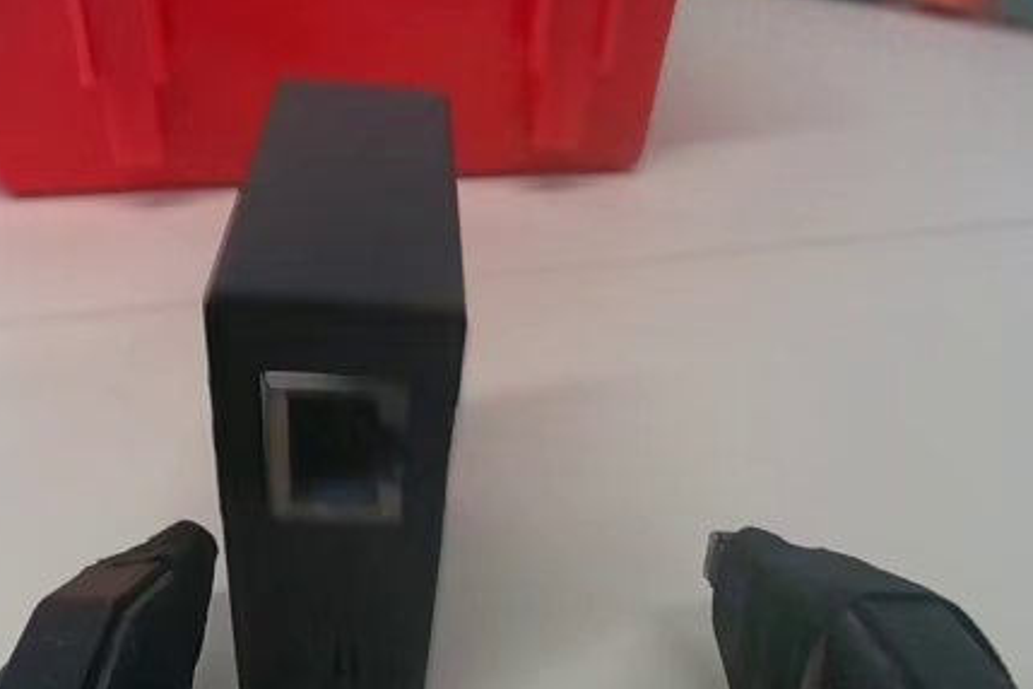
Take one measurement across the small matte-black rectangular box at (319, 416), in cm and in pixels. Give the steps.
True span ≈ 1.9 cm
Edge pixels: (213, 416), (451, 416)
Apparent span = 451 - 213 = 238 px
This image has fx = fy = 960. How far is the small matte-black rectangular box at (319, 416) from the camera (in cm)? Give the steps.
Distance from the camera = focal length · true span / apparent span = 960 · 1.9 / 238 = 7.7 cm
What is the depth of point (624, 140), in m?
0.217
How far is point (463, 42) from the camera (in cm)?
19.4
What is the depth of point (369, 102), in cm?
10.7
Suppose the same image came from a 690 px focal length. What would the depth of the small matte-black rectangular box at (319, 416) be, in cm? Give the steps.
Distance from the camera = focal length · true span / apparent span = 690 · 1.9 / 238 = 5.5 cm
